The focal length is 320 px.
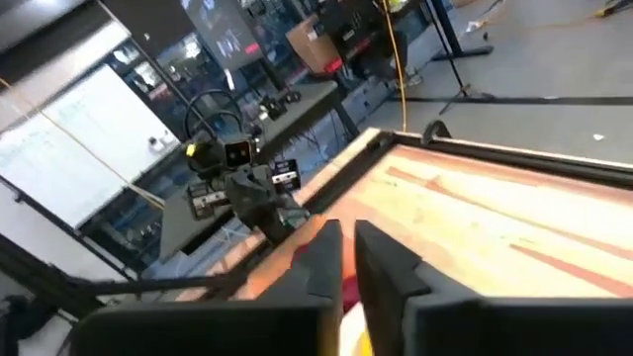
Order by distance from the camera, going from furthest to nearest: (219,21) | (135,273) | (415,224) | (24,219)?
(135,273) → (24,219) → (219,21) → (415,224)

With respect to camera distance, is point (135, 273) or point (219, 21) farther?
point (135, 273)

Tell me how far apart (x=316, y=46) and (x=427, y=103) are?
1207 mm

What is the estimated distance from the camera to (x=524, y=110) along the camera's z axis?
2.135 meters

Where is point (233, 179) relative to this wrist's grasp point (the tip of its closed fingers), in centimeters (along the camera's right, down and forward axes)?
(-14.3, -1.8, 36.3)

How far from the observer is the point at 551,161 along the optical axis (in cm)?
48.7

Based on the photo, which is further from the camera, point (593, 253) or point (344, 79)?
point (344, 79)

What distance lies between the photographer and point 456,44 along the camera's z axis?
335.2 centimetres

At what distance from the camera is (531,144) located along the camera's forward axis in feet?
6.122

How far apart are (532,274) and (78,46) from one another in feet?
12.688

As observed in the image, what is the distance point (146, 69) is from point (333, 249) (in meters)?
3.791

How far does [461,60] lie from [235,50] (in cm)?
287.0

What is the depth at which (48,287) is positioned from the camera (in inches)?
22.53

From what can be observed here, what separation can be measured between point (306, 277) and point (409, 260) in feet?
0.083

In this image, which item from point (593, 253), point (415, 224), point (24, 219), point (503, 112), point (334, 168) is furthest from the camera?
point (24, 219)

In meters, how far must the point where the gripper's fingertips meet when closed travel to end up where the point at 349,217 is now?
0.596

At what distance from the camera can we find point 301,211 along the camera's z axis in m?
0.781

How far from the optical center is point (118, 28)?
309.2 cm

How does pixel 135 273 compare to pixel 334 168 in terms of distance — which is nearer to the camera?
pixel 334 168

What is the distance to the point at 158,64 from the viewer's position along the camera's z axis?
10.716 feet

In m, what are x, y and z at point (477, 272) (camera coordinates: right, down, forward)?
(0.207, 0.127, 0.435)

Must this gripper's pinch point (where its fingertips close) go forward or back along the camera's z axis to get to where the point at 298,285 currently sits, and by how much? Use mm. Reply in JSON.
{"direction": "back", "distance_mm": 45}

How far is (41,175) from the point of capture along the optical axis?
2787 mm

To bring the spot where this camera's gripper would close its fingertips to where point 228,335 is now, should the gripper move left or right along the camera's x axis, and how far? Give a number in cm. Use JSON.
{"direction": "left", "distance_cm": 2.1}

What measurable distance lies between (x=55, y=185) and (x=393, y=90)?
11.390 ft

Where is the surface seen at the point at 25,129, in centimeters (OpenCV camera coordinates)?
(-255.3, -42.7, 271.7)

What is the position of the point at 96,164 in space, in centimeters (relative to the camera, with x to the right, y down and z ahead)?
(-212.0, -13.5, 296.3)
